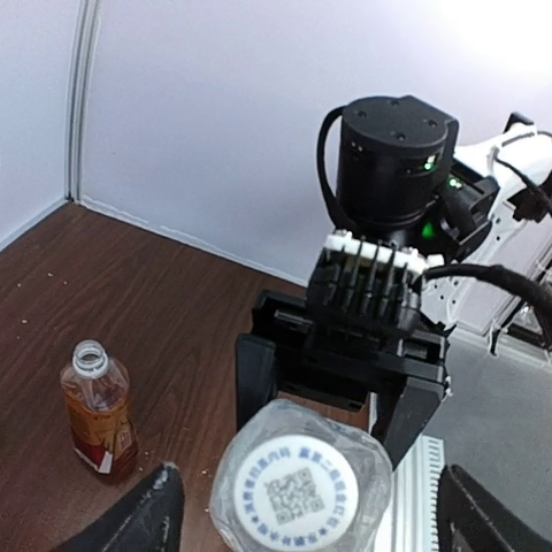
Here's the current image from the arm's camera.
If a robot that mixes up left and right were told to grab the one on the left in this view, which of the bottle at (94, 380) or the white cap at (297, 491) would it grab?
=> the white cap
If the camera faces along -z, as in OpenGL, which would have the larger z coordinate, the bottle at (94, 380) or the white cap at (297, 491)?
=> the white cap
Which edge of the bottle at (94, 380), right or left as the camera sees it, should a person grab to hold it at the end farthest from the gripper?
=> left
